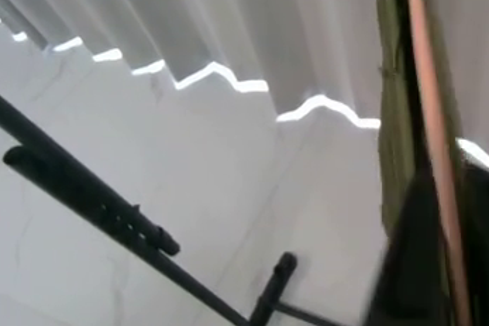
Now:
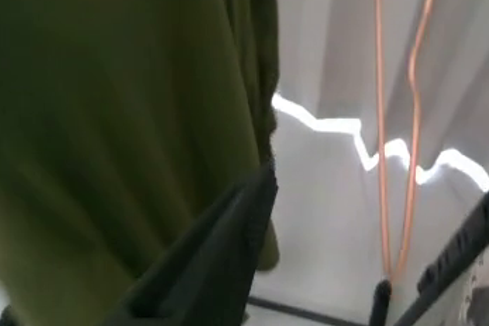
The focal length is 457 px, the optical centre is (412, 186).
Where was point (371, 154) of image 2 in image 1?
out of view
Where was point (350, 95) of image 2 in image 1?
out of view
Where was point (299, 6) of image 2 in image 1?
[478, 52]
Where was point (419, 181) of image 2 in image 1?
out of view
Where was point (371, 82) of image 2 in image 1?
out of view
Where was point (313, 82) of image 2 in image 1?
out of view
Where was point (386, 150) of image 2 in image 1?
out of view
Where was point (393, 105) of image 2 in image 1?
out of view
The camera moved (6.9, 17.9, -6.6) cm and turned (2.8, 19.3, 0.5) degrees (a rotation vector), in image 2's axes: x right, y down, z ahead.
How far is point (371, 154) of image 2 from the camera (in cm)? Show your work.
Same point in image 1: out of view, so can't triangulate
Depth by eye: about 134.7 cm
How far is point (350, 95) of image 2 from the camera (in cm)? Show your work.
Same point in image 1: out of view, so can't triangulate
Depth by eye: about 127.5 cm
